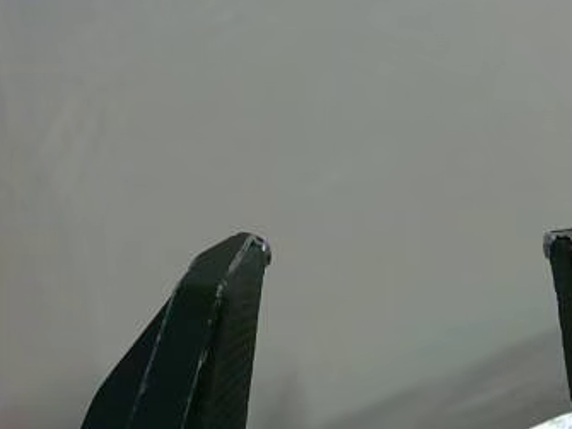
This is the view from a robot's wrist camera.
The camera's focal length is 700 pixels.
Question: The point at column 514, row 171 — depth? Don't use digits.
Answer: thirty-one centimetres

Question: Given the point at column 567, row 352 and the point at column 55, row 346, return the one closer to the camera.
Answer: the point at column 567, row 352

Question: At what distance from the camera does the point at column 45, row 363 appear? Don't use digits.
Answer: thirty-five centimetres

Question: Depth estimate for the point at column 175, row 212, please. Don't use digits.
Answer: thirty-five centimetres

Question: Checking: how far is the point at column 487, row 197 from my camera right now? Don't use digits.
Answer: thirty-one centimetres

